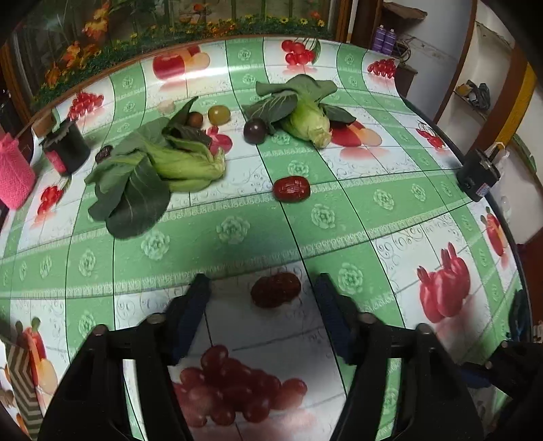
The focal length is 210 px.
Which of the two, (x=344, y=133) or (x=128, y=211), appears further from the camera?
(x=344, y=133)

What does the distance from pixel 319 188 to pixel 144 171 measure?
13.6cm

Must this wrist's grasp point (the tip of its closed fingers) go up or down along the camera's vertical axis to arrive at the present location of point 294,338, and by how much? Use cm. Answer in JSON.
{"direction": "down", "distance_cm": 3.3}

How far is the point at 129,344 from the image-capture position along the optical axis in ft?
0.20

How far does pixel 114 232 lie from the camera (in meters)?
0.14

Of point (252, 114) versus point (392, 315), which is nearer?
point (392, 315)

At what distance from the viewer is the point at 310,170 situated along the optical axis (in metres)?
0.18

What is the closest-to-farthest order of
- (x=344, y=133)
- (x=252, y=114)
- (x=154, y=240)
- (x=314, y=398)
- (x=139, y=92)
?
(x=314, y=398) < (x=154, y=240) < (x=252, y=114) < (x=344, y=133) < (x=139, y=92)

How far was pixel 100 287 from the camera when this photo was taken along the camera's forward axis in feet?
0.38

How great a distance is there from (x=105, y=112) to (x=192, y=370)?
37.1 centimetres

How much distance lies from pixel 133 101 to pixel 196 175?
0.24 metres

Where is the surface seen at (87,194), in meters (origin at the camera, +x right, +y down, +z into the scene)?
(-0.182, -0.029, 0.160)

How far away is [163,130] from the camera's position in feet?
0.50

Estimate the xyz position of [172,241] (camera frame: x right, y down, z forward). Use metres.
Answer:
(-0.063, 0.013, 0.138)

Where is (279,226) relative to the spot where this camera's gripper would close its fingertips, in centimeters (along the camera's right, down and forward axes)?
(1.3, -3.2, 1.7)

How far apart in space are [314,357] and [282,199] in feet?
0.36

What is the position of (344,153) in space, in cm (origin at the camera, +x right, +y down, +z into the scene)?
(8.6, -7.2, 19.7)

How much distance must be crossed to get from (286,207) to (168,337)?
0.12 meters

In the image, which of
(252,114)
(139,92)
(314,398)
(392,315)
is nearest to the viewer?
(314,398)

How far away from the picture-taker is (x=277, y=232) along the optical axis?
0.14 meters

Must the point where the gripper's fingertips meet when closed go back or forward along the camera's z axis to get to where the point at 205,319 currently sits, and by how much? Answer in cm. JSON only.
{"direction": "back", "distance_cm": 1.9}

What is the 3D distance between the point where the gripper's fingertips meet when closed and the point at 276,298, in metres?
0.02

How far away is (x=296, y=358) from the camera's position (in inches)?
3.99

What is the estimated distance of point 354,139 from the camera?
0.21 metres

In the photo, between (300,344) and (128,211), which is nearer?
(300,344)

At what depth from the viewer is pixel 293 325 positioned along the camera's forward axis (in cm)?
11.2

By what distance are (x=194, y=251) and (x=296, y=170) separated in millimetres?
109
